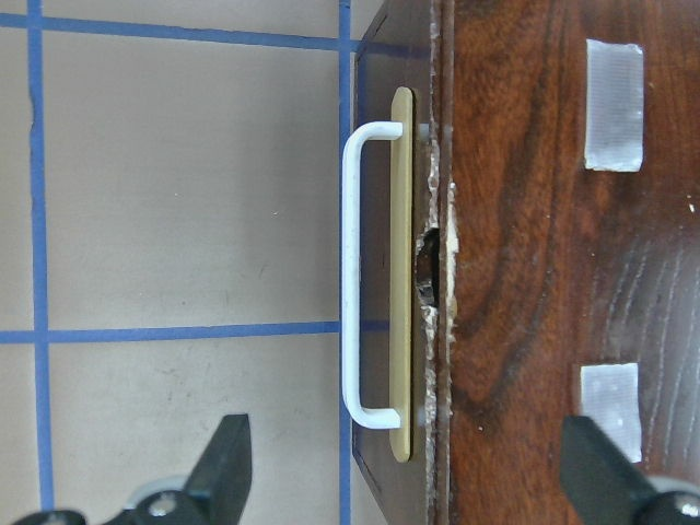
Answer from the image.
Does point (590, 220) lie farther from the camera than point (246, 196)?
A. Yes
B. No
B
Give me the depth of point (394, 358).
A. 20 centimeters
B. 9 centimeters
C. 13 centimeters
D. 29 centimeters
D
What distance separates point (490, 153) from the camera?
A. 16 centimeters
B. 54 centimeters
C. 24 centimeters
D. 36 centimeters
C
